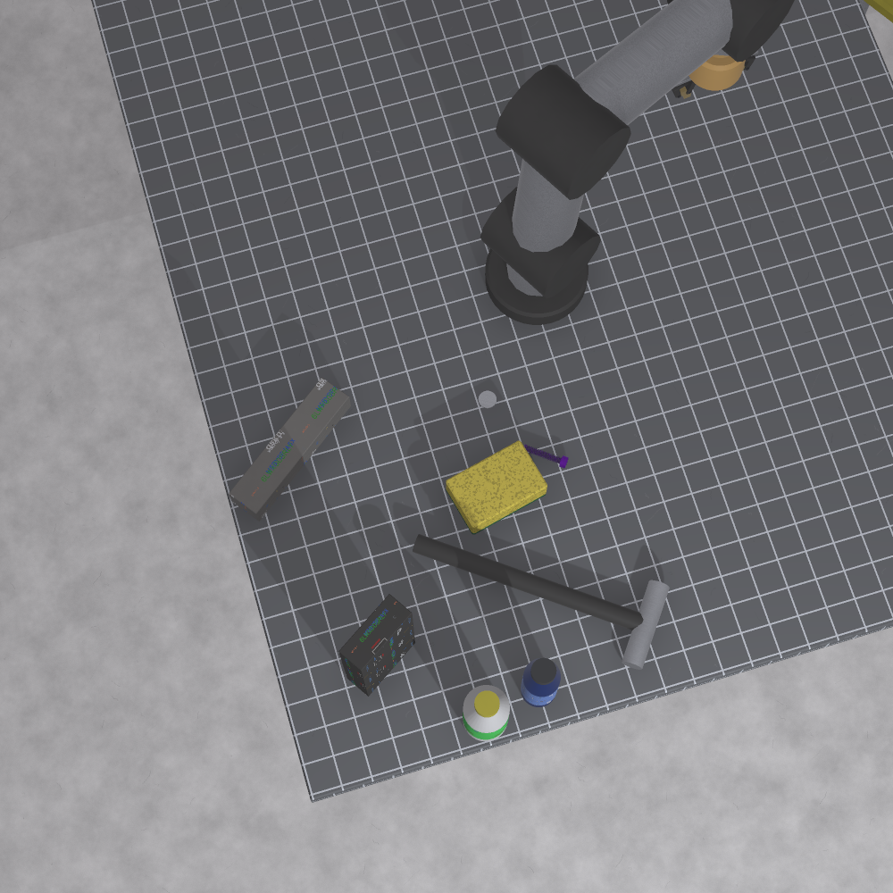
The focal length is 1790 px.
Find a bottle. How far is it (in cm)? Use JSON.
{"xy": [486, 713], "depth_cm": 210.2}
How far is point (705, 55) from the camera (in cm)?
209.0
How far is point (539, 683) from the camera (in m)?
2.107
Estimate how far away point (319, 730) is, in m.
2.218
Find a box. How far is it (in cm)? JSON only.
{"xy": [378, 645], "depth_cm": 206.3}
